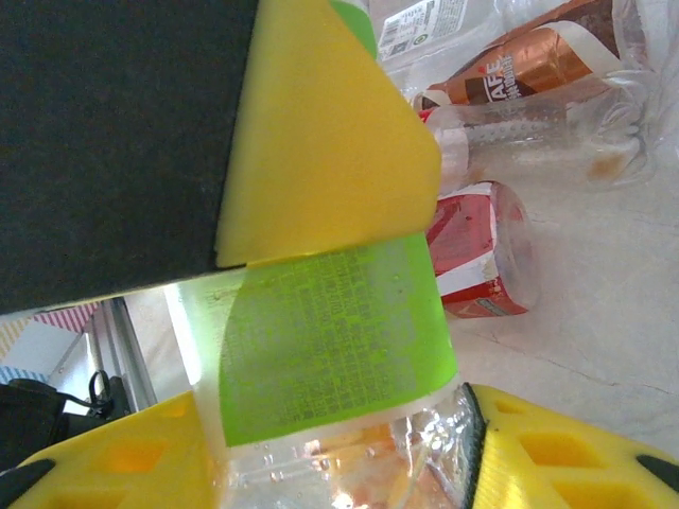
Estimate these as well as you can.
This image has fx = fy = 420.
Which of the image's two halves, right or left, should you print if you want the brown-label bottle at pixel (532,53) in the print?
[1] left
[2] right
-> [2] right
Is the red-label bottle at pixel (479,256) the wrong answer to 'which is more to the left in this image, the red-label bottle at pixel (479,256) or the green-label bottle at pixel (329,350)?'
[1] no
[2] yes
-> [2] yes
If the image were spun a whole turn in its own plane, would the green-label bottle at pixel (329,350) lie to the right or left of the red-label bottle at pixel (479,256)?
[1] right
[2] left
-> [2] left
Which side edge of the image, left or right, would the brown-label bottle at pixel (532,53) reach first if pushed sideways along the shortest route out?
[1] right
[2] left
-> [1] right
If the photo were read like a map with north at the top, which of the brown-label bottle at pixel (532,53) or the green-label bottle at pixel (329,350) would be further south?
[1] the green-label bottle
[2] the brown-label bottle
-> [1] the green-label bottle
